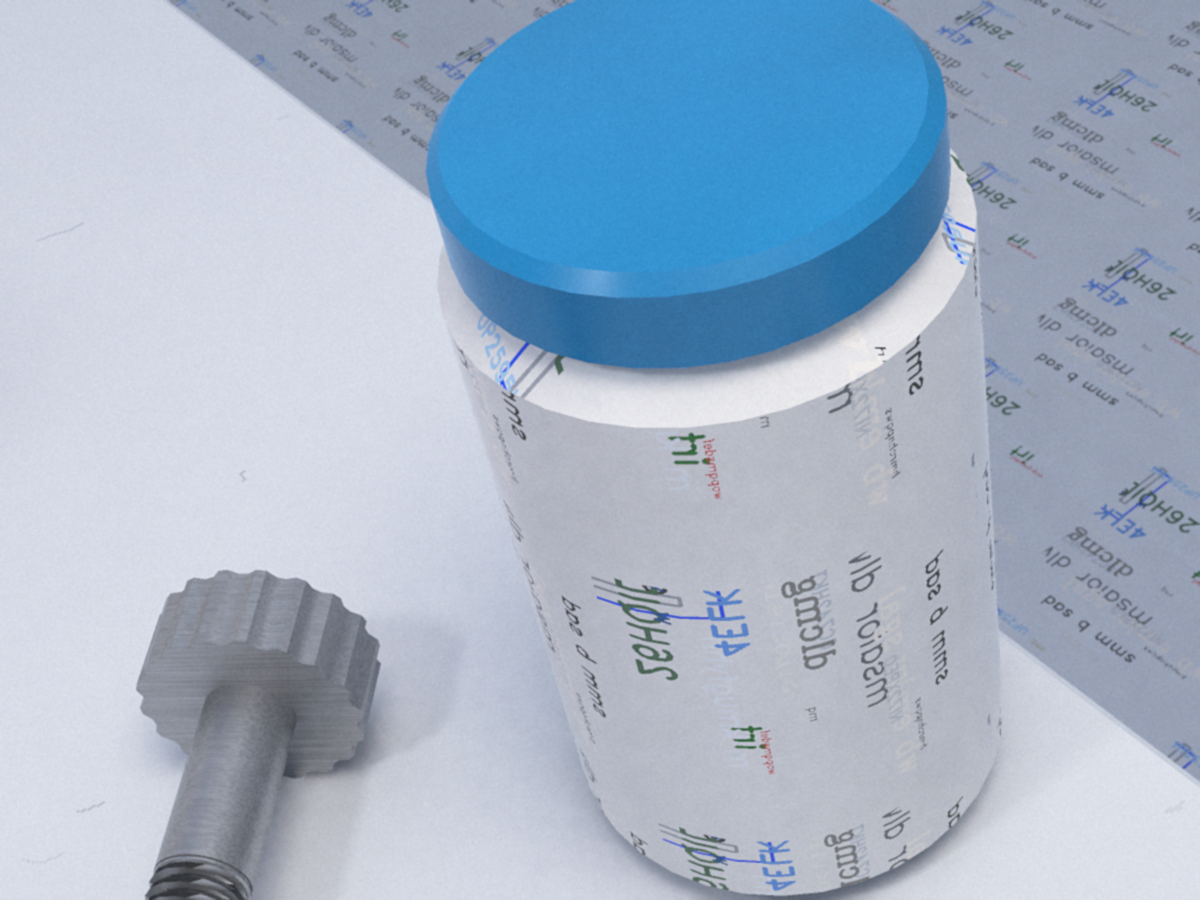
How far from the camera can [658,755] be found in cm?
28.8

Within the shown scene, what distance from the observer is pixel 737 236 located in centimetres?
22.6

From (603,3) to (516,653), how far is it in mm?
134

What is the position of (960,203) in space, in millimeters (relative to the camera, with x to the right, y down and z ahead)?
(45, -31, 251)

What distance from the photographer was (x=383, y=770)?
13.54 inches

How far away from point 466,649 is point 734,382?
139 millimetres

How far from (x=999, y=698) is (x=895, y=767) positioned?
0.03 meters

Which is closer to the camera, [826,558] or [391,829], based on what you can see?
[826,558]

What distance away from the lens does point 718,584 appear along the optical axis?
0.26 metres

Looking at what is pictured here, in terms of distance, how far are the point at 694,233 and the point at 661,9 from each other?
0.151 ft

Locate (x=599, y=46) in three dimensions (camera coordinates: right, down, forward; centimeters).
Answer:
(0.0, -5.2, 25.7)

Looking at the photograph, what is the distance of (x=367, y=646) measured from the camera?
0.34 metres

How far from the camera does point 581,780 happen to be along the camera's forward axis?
33.5 cm

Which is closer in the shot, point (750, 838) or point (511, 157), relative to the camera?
point (511, 157)

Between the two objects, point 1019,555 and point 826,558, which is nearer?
point 826,558

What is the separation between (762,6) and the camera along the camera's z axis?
0.841 ft

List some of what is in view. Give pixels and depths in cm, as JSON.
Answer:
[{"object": "jar", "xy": [736, 420], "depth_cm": 23.4}]

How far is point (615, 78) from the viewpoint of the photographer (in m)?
0.25
